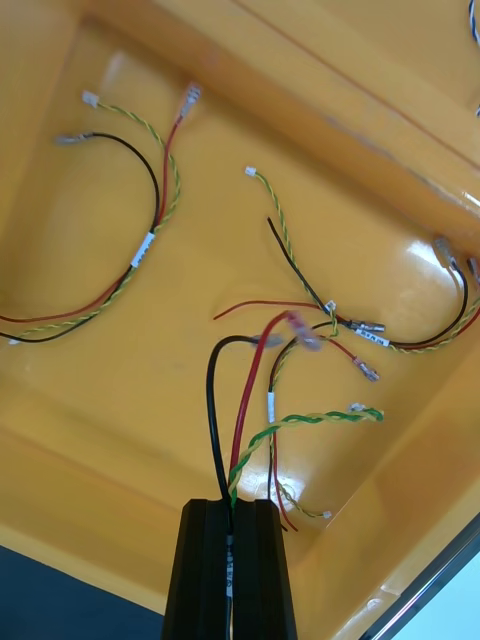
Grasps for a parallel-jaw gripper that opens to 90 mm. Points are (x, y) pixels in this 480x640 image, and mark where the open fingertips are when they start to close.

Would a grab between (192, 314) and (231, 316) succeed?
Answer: No

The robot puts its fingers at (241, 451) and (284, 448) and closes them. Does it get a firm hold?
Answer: No

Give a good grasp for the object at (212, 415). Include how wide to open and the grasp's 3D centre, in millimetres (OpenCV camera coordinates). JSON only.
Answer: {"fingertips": [[198, 408], [243, 410]], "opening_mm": 25, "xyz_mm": [-6, 50, 221]}

